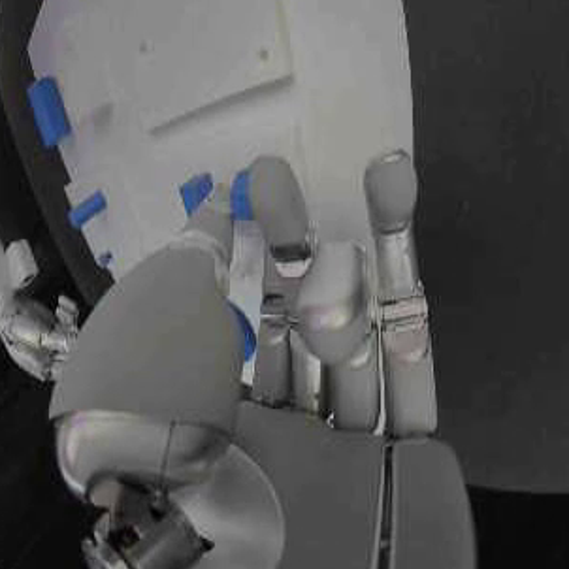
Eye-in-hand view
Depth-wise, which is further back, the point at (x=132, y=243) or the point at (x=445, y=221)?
the point at (x=132, y=243)

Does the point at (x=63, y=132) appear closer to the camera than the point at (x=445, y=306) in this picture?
no

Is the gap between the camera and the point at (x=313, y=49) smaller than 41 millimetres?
no

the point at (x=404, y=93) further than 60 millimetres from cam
yes

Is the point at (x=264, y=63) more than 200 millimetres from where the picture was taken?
no

